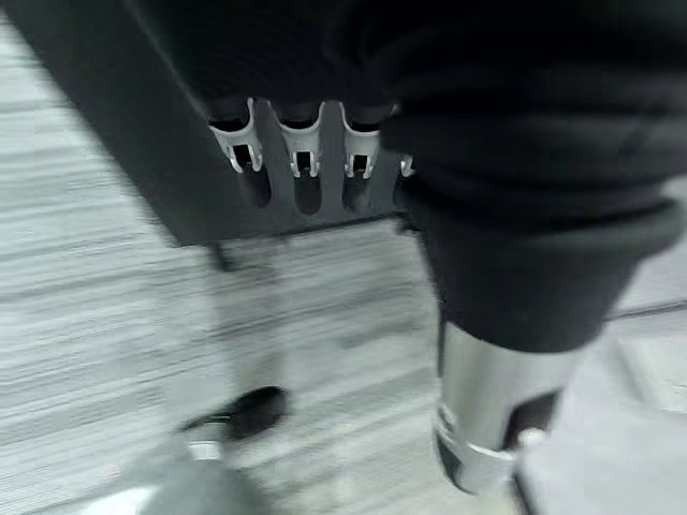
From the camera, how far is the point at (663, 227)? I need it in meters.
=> 0.072 metres.
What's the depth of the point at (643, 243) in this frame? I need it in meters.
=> 0.073 metres.
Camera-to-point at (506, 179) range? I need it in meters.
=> 0.070 metres.
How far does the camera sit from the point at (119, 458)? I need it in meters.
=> 0.564 metres.
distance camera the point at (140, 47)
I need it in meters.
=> 0.206 metres.
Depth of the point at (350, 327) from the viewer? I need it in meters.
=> 0.673 metres.
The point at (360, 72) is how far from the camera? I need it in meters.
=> 0.084 metres.
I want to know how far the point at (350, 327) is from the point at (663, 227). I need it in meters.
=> 0.616 metres.
